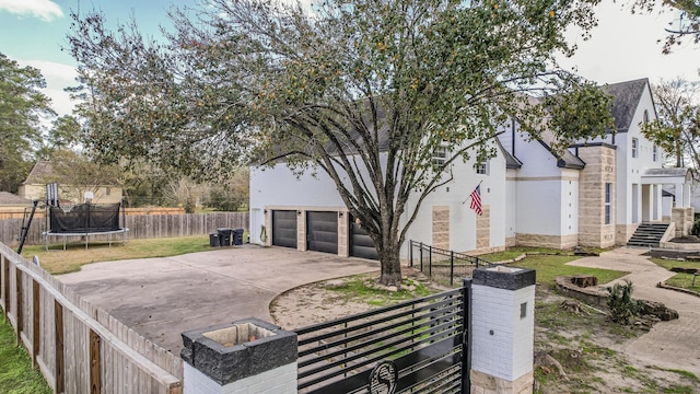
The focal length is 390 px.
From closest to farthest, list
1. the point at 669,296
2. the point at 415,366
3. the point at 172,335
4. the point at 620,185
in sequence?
the point at 415,366 < the point at 172,335 < the point at 669,296 < the point at 620,185

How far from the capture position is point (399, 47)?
8188 millimetres

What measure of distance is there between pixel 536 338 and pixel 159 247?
59.7 feet

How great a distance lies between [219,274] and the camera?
12.5 m

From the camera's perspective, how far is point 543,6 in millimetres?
7367

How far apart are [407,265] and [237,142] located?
24.3ft

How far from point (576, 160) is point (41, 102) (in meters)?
42.2

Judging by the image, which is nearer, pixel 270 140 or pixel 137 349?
pixel 137 349

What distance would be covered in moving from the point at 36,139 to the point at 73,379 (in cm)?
4094

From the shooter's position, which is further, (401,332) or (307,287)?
(307,287)

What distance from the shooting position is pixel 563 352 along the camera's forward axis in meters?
6.00

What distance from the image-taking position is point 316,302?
9.06m

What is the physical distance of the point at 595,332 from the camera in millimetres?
7145

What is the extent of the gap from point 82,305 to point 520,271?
476 centimetres

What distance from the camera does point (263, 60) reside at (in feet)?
29.0

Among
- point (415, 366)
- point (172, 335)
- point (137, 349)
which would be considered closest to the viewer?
point (137, 349)

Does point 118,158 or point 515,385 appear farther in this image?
point 118,158

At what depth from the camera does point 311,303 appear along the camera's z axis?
29.4 feet

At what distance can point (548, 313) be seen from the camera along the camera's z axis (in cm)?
823

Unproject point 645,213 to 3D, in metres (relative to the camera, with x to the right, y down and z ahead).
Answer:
(17.50, 1.00, 23.11)

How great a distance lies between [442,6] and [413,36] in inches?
49.8

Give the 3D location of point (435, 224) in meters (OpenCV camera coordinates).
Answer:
(3.28, 1.07, 14.92)

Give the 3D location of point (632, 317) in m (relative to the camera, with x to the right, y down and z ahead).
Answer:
(5.49, 2.34, 7.58)
